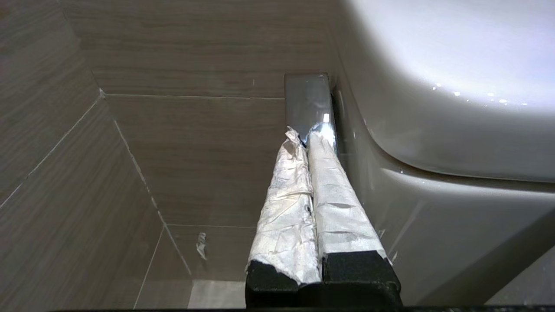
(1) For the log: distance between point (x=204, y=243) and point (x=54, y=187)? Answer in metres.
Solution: 0.365m.
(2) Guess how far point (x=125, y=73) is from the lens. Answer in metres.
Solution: 0.333m.
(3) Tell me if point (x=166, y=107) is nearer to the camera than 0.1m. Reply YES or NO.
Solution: NO.
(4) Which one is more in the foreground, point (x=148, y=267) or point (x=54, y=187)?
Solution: Point (x=54, y=187).
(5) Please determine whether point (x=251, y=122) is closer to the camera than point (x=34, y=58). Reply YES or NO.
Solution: NO.
